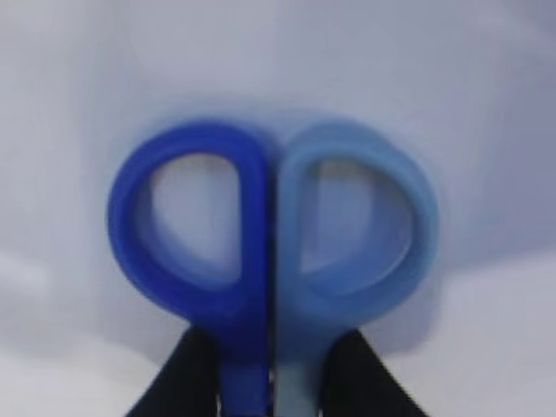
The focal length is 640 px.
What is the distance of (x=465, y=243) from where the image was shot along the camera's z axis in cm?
11.0

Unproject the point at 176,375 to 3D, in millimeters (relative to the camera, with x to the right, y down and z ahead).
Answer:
(-15, 26, 97)

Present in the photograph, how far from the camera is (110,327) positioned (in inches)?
4.89

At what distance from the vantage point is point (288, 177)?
101mm

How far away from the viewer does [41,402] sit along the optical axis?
0.444ft

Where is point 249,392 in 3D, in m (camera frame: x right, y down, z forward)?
(-0.005, 0.034, 0.117)

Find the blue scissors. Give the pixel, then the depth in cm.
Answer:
[244, 310], 10.9 cm

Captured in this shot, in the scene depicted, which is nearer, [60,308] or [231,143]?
[231,143]

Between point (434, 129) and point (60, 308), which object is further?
point (60, 308)

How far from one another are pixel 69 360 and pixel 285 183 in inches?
2.44

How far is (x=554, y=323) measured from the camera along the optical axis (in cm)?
11.7

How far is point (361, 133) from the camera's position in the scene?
0.329ft

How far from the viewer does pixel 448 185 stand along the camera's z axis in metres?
0.105

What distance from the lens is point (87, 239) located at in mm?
114

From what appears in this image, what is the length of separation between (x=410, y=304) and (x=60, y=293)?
0.215ft

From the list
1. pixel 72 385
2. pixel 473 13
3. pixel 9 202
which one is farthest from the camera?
pixel 72 385

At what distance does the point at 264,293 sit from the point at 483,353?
0.045 meters
